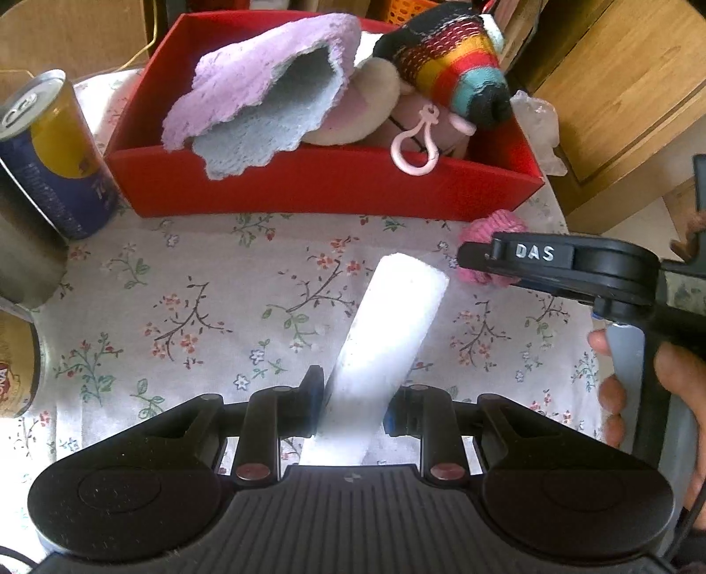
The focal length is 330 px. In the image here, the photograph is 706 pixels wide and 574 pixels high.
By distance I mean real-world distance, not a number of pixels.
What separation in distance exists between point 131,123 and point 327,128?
12.7 cm

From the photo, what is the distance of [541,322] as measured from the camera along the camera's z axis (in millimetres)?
251

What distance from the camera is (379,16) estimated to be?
531 millimetres

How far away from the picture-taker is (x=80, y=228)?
6.39 inches

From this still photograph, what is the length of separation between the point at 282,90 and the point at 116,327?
6.61 inches

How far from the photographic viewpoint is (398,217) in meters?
0.243

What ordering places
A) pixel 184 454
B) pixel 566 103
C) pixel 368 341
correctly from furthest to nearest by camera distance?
pixel 566 103, pixel 368 341, pixel 184 454

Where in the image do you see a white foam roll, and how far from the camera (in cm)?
[388,336], 10.4 cm

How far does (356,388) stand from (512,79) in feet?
3.109

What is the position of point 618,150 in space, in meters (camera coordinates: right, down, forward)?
(0.529, -0.294, 0.447)

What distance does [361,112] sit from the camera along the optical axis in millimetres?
143

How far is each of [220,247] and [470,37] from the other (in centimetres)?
20.5

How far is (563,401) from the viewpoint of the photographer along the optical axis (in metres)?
0.237

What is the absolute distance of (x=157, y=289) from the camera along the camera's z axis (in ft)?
0.603

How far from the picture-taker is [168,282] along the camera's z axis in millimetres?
187

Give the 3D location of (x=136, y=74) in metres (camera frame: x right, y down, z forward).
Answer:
(-0.220, -0.227, 0.222)

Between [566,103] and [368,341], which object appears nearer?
[368,341]

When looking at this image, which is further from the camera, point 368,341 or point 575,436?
point 368,341
